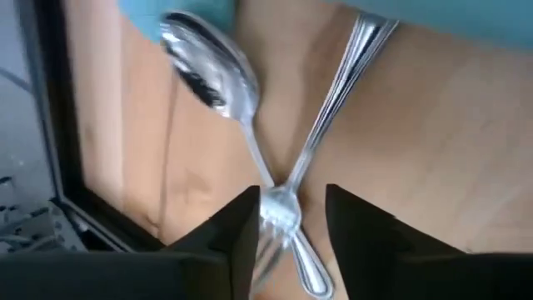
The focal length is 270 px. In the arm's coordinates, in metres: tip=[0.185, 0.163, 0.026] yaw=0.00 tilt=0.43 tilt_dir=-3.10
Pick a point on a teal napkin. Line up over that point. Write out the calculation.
Teal napkin: pixel (145, 16)
Where the gripper would land: (317, 167)
Error right in the image ≈ -0.084 m
Error up in the image ≈ 0.073 m
Image right, in the arm's axes = (cos(yaw), sin(yaw)) = (cos(0.00), sin(0.00)) = (1.000, 0.000)
Image up, in the arm's axes = (-sin(yaw), cos(yaw)) = (0.000, 1.000)
Move = error right × image right + error up × image up = -0.084 × (1.000, 0.000) + 0.073 × (0.000, 1.000) = (-0.084, 0.073) m
Goal = tip + move = (0.185, 0.163) + (-0.084, 0.073) = (0.101, 0.236) m
Distance to move = √((-0.084)² + 0.073²) = 0.111 m
Lined up before moving (within 0.02 m)? 0.111 ≥ 0.02, so no
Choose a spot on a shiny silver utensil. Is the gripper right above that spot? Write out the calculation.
Shiny silver utensil: pixel (372, 30)
Where the gripper would land: (317, 167)
Error right in the image ≈ 0.020 m
Error up in the image ≈ 0.064 m
Image right, in the arm's axes = (cos(yaw), sin(yaw)) = (cos(0.00), sin(0.00)) = (1.000, 0.000)
Image up, in the arm's axes = (-sin(yaw), cos(yaw)) = (0.000, 1.000)
Move = error right × image right + error up × image up = 0.020 × (1.000, 0.000) + 0.064 × (0.000, 1.000) = (0.020, 0.064) m
Goal = tip + move = (0.185, 0.163) + (0.020, 0.064) = (0.205, 0.227) m
Distance to move = √(0.020² + 0.064²) = 0.067 m
Lined up (within 0.02 m)? 0.067 ≥ 0.02, so no
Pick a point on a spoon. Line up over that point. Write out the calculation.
Spoon: pixel (211, 65)
Where the gripper would land: (317, 167)
Error right in the image ≈ -0.048 m
Error up in the image ≈ 0.050 m
Image right, in the arm's axes = (cos(yaw), sin(yaw)) = (cos(0.00), sin(0.00)) = (1.000, 0.000)
Image up, in the arm's axes = (-sin(yaw), cos(yaw)) = (0.000, 1.000)
Move = error right × image right + error up × image up = -0.048 × (1.000, 0.000) + 0.050 × (0.000, 1.000) = (-0.048, 0.050) m
Goal = tip + move = (0.185, 0.163) + (-0.048, 0.050) = (0.137, 0.213) m
Distance to move = √((-0.048)² + 0.050²) = 0.069 m
Lined up before moving (within 0.02 m)? 0.069 ≥ 0.02, so no
